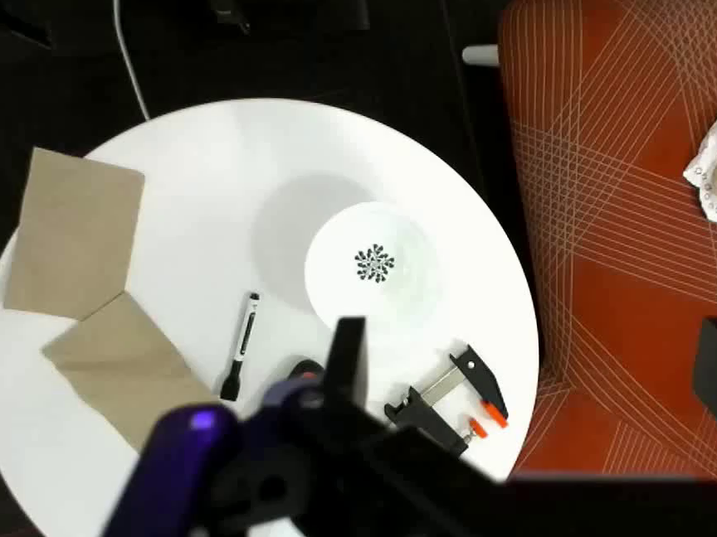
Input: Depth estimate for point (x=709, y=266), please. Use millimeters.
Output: About 1010 mm
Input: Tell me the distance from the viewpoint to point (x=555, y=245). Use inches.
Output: About 39 in
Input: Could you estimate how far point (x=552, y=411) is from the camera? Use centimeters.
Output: About 102 cm
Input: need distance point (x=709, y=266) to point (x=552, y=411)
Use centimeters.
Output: About 37 cm
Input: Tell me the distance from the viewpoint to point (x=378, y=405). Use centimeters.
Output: About 72 cm
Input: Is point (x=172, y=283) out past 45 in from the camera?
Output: No
